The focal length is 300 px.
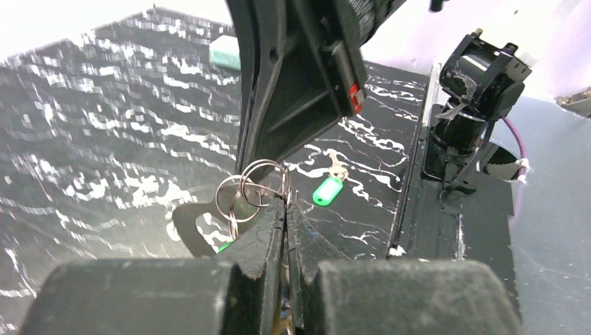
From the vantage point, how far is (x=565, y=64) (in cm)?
57.2

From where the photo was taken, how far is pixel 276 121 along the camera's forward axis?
19.1cm

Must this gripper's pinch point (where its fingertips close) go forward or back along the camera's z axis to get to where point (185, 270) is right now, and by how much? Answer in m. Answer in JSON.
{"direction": "back", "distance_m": 0.117}

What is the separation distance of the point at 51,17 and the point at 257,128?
2.173 ft

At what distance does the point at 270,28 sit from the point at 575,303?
1.224ft

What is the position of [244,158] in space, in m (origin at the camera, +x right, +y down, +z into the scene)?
(-0.028, -0.007, 0.190)

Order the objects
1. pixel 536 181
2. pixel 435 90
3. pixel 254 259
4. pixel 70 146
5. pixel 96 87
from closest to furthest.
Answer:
pixel 254 259, pixel 70 146, pixel 536 181, pixel 96 87, pixel 435 90

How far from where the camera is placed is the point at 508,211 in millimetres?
366

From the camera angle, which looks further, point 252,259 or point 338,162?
point 338,162

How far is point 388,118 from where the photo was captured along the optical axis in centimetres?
49.4

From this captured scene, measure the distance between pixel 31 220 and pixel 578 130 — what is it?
2.642 ft

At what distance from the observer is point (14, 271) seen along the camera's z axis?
0.264m

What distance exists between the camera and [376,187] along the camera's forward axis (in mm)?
378

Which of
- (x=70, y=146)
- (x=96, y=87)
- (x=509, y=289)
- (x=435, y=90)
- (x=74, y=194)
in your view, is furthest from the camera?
(x=435, y=90)

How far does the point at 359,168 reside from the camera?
0.400 meters

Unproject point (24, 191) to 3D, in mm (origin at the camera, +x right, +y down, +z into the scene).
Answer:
(-291, 23, 326)

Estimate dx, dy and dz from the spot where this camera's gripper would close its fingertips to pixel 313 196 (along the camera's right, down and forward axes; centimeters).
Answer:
(3.1, 1.3, 20.7)

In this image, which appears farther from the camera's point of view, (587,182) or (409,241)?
(587,182)

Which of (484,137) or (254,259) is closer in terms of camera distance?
(254,259)

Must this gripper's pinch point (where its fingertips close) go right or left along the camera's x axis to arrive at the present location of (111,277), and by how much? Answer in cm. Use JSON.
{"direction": "left", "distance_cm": 1.7}

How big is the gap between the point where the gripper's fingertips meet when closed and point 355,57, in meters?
0.103

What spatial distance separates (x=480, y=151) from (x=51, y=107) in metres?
0.602

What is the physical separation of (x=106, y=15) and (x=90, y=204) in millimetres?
572

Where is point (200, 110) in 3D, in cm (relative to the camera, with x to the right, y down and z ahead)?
(-13.9, -9.2, 46.5)

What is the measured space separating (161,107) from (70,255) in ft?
0.830

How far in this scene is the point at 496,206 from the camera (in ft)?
1.217

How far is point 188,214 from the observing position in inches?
12.75
